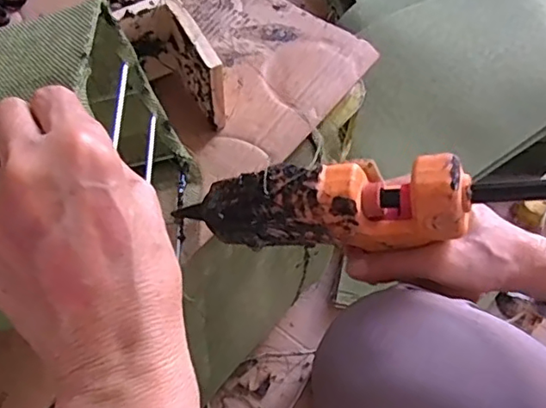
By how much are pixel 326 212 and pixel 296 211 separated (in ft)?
0.059

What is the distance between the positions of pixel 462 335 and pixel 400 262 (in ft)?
0.228

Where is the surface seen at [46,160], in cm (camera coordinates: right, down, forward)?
(-7.6, -1.5, 18.7)

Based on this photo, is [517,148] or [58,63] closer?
[58,63]

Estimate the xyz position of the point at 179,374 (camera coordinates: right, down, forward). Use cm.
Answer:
(-3.5, 6.3, 20.6)

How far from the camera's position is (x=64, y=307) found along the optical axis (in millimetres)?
194

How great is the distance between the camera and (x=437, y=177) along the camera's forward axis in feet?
0.979

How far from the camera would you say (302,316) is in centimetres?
78.8

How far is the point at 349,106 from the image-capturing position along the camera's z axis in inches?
23.25

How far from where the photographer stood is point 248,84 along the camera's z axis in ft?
1.777

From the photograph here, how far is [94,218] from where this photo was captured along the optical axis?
0.635 ft

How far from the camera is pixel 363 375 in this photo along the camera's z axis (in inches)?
11.05

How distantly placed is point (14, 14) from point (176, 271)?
1.571ft

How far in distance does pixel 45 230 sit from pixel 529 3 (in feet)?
3.340

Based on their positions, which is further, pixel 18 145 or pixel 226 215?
pixel 226 215

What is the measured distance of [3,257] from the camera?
191mm

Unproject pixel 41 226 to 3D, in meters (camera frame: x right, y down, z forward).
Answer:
(-0.079, 0.008, 0.188)

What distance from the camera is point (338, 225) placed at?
325mm

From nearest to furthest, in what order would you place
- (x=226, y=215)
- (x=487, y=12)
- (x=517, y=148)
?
(x=226, y=215) < (x=517, y=148) < (x=487, y=12)

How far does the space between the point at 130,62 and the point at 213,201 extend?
0.102 m

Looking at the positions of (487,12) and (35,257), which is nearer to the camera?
(35,257)

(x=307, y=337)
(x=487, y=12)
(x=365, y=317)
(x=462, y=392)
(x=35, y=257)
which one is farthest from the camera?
(x=487, y=12)
